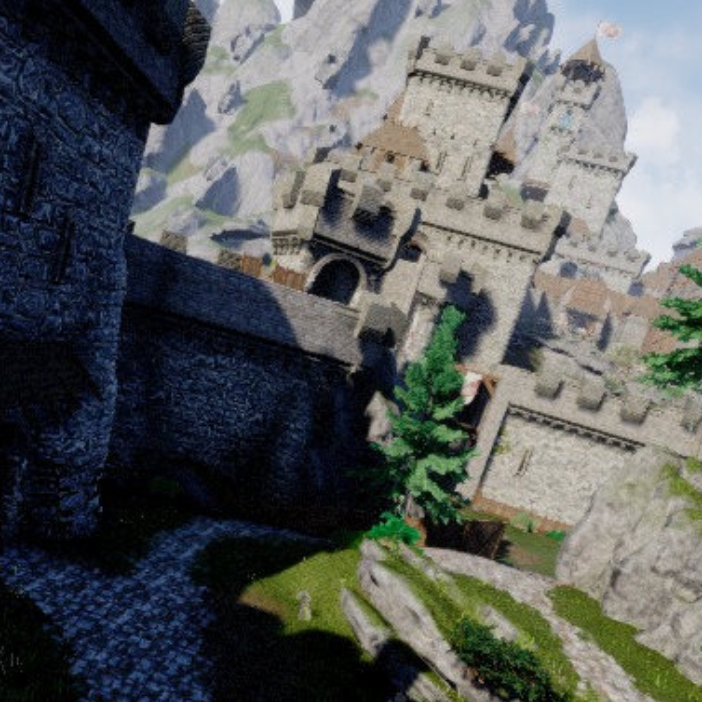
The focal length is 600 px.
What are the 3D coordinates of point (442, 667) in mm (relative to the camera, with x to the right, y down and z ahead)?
(2365, 8373, 15156)

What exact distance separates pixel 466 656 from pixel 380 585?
431 centimetres

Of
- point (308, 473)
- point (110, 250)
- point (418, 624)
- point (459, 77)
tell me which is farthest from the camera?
point (459, 77)

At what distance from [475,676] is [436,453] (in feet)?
41.1

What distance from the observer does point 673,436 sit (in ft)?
148

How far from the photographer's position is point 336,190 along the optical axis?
3312 centimetres

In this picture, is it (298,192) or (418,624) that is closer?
(418,624)

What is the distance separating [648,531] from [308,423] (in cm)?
1487

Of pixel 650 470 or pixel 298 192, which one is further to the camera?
pixel 298 192

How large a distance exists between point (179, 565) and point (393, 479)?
1339 centimetres

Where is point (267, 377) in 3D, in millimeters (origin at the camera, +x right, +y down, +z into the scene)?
(-4218, 1401, 28886)

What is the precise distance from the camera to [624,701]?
1465cm

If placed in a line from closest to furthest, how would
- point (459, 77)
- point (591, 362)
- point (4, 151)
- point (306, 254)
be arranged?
point (4, 151), point (306, 254), point (459, 77), point (591, 362)

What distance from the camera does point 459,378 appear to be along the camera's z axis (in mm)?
26582

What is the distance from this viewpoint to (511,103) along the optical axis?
6543cm

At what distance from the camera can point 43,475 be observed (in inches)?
687

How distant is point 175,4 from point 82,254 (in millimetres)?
7197

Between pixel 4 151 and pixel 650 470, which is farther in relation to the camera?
pixel 650 470

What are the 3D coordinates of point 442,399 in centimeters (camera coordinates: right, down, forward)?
(406, 246, 2864)

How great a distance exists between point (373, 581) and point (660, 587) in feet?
31.5

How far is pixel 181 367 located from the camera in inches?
1061

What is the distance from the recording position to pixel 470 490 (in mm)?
45877

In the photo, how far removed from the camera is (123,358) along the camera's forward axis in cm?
2503
